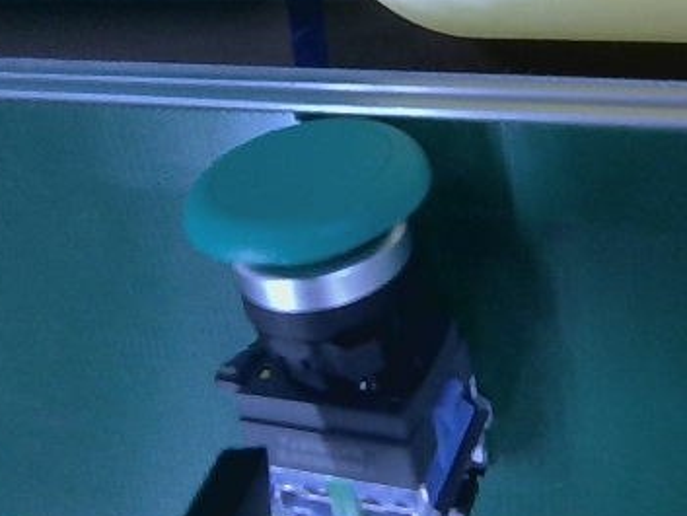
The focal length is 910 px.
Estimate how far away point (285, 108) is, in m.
0.166
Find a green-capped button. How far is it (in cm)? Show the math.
Pixel: (310, 191)
Endpoints: (186, 226), (427, 162)
Size in the image = √((427 - 186)² + (226 - 162)²) = 249 px
Actual size ≈ 4.1 cm
Distance from the camera = focal length × actual size / size in the image = 910 × 4.1 / 249 = 15.0 cm
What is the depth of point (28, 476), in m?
0.223
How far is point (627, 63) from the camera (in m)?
0.193
